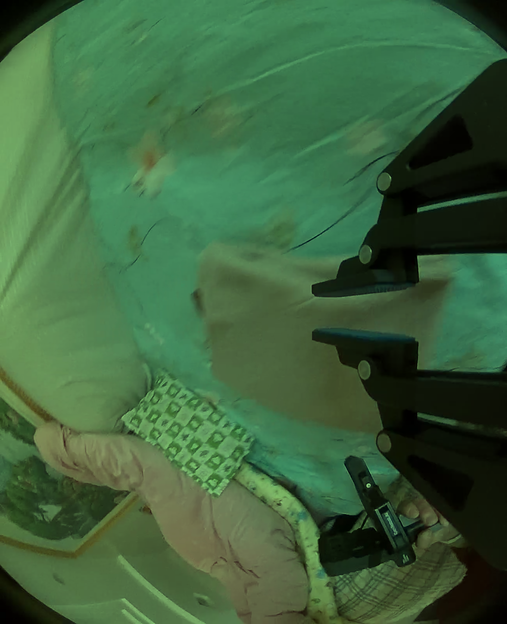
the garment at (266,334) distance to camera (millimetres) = 247
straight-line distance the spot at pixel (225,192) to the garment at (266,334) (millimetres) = 160
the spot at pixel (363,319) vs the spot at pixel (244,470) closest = spot at pixel (363,319)
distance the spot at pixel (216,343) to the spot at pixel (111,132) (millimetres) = 366
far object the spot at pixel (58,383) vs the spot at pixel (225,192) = spot at pixel (58,383)
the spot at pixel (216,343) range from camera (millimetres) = 319
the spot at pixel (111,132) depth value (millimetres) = 234
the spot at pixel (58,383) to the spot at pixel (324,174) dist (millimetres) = 645
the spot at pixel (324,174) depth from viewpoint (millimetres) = 170
